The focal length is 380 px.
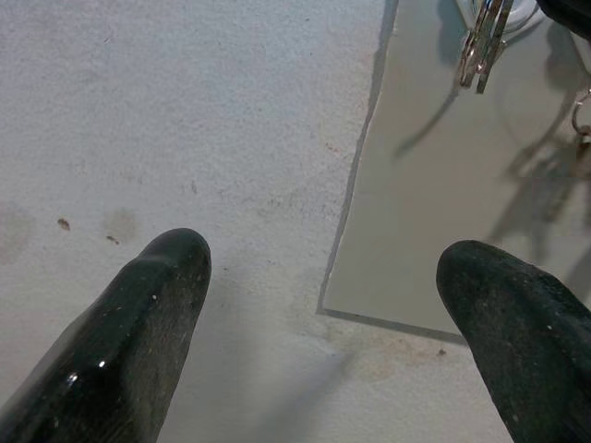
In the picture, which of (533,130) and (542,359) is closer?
(542,359)

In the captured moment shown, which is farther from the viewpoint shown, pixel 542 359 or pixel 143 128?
pixel 143 128

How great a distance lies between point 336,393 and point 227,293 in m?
0.114

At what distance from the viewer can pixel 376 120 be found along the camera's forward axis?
21.1 cm

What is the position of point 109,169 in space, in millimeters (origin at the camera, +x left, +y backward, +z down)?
(117, -232, -32)

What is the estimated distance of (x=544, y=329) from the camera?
6.4cm

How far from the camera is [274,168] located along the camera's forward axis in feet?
0.742

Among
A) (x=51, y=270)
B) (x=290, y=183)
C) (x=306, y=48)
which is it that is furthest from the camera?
(x=51, y=270)

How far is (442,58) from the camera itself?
0.196 meters

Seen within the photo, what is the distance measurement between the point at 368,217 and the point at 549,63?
12.4 centimetres

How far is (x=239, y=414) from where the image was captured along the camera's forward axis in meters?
0.294

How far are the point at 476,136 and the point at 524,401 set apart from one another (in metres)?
0.171

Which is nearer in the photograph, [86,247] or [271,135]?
[271,135]

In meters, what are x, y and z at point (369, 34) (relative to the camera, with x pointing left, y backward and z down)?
(-0.038, -0.198, -0.099)

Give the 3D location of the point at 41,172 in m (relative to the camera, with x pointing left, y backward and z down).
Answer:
(0.162, -0.235, -0.031)

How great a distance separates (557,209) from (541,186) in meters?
0.018

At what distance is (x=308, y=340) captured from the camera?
269mm

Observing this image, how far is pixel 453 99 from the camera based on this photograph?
203mm

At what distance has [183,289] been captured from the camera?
0.261 ft

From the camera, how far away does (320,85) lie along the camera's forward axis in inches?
8.24

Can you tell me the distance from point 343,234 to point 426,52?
0.112m

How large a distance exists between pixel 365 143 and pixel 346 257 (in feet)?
0.242

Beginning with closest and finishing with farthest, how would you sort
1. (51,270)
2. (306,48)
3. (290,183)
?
(306,48)
(290,183)
(51,270)
